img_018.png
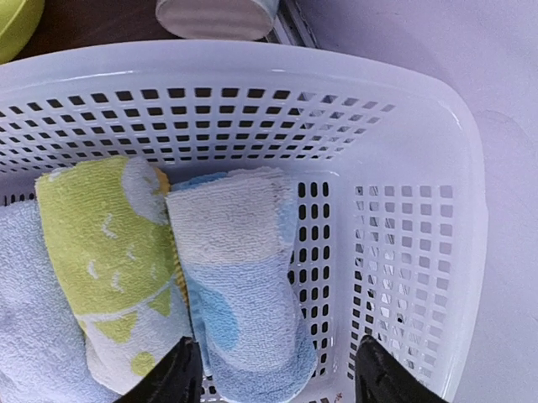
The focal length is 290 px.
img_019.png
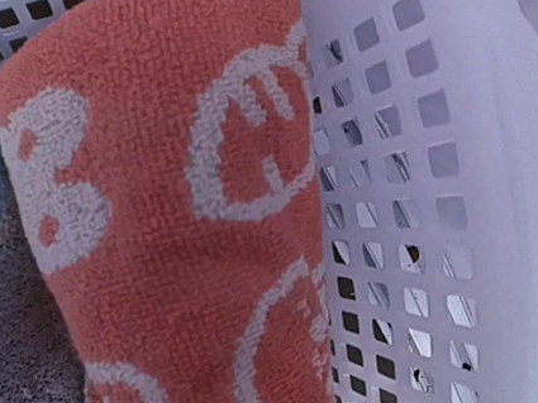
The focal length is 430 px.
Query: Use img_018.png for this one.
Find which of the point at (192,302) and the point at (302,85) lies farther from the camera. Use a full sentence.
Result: Comparing how far the point at (192,302) and the point at (302,85) are from the camera, the farther is the point at (192,302).
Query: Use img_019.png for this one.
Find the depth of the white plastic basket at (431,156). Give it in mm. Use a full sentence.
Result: Looking through the camera, the white plastic basket at (431,156) is about 82mm away.
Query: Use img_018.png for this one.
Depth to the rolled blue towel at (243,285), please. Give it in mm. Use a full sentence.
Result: The distance between the lens and the rolled blue towel at (243,285) is 135mm.
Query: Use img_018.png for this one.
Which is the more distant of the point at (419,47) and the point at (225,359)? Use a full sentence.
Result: Between the point at (419,47) and the point at (225,359), the more distant from the lens is the point at (419,47).
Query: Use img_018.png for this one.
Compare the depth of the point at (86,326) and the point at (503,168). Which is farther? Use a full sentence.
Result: Between the point at (86,326) and the point at (503,168), the one lying at greater depth is the point at (503,168).
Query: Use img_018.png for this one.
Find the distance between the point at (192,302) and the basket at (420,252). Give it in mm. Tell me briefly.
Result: Straight-line distance, the point at (192,302) to the basket at (420,252): 135mm.
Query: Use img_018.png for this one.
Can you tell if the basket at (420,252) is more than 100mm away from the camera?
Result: Yes
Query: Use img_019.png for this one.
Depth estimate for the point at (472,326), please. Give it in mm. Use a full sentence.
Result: The depth of the point at (472,326) is 78mm.
